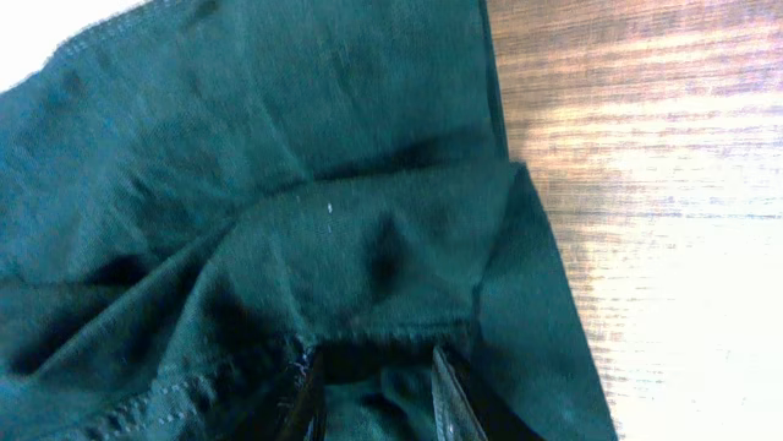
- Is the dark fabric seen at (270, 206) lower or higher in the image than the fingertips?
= higher
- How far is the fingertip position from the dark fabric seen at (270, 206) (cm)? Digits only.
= 5.4
